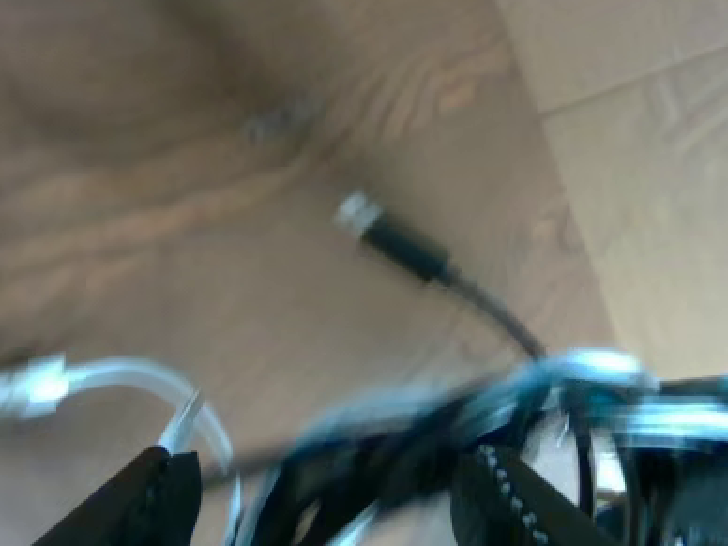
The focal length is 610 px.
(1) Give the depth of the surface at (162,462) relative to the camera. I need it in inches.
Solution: ~3.4 in.
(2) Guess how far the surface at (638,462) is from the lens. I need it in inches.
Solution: ~5.1 in.
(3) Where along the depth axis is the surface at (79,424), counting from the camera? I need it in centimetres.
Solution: ~25.3 cm.
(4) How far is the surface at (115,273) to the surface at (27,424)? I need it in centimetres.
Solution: ~7.7 cm.
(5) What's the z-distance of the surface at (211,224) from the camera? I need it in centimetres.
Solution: ~33.4 cm.
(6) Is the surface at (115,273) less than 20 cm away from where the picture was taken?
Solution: No.
